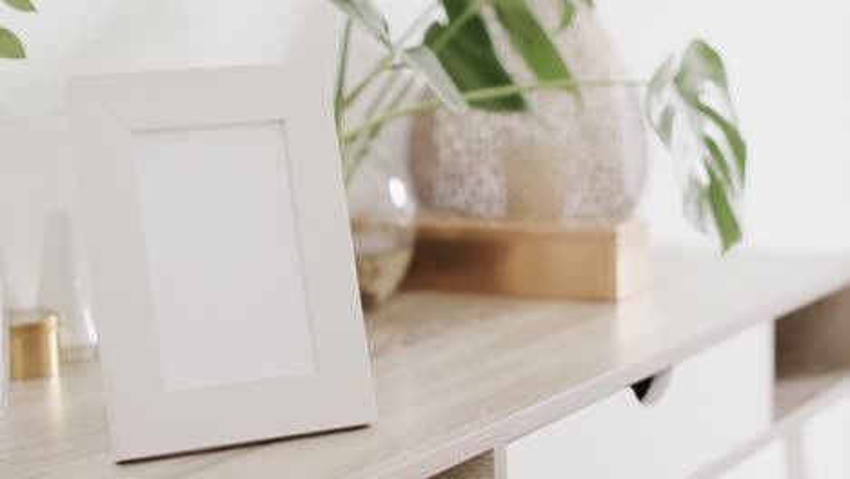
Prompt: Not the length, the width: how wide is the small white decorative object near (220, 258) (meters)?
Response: 0.15 m

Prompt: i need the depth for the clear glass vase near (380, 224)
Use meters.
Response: 1.67 m

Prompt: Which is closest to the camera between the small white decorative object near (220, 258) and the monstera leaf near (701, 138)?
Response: the small white decorative object

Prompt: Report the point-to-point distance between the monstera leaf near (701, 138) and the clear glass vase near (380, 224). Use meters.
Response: 0.28 m

